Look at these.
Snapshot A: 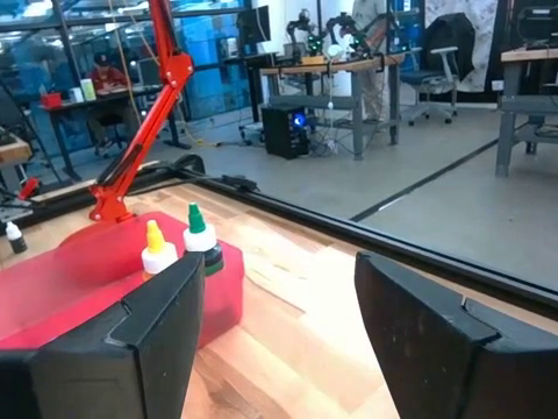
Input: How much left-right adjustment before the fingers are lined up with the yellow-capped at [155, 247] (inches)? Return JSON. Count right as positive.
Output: {"right_in": -3.4}
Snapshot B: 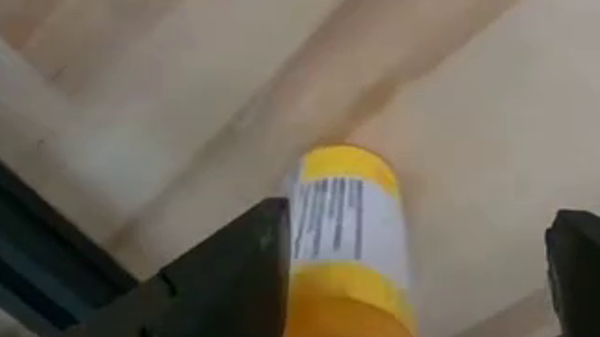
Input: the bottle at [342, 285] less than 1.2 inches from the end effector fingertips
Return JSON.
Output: {"estimate": true}
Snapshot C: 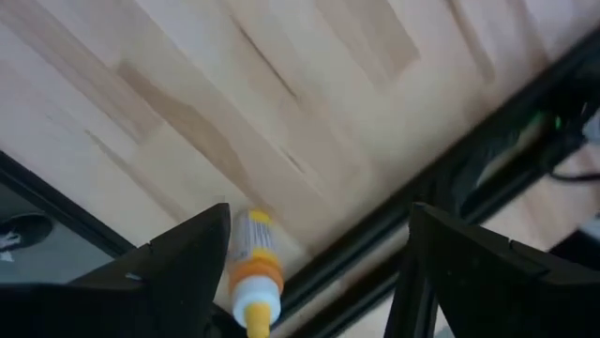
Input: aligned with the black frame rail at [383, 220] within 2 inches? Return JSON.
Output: {"estimate": false}
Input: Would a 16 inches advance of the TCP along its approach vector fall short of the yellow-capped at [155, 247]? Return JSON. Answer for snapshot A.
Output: {"estimate": false}
